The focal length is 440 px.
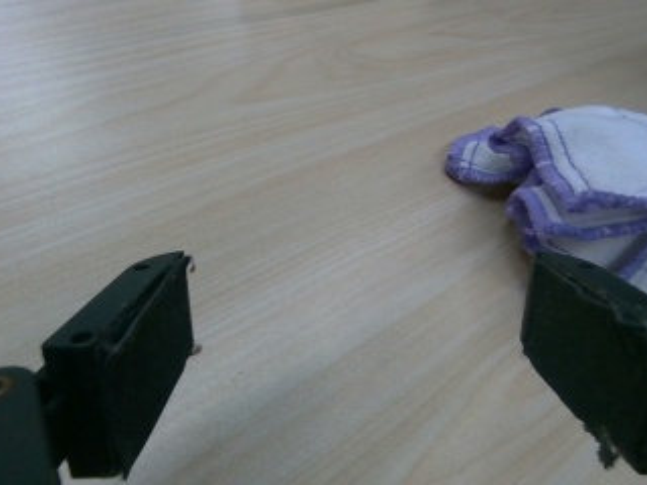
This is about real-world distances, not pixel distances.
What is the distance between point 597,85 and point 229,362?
306 millimetres

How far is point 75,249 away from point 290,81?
5.51 inches

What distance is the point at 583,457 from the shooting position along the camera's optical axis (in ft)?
0.464

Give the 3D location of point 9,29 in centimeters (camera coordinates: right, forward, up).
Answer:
(-15.8, 21.8, 10.7)

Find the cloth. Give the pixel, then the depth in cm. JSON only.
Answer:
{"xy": [613, 186], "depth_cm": 14.9}

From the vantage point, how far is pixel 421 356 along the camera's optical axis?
0.501 feet

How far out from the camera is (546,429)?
14.5 centimetres

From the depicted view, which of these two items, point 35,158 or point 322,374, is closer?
point 322,374

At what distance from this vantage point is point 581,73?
305 millimetres

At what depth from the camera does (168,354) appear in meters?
0.085

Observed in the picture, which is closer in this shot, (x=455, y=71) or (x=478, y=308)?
(x=478, y=308)

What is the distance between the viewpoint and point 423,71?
268 mm

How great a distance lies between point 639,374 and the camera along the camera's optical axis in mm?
64

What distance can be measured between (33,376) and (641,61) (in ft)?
1.406

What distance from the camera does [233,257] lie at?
16.3 centimetres

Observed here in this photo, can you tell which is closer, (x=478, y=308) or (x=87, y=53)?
(x=478, y=308)

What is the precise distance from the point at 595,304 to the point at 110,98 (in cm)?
20.8

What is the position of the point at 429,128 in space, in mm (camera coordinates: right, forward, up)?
(57, 234, 61)
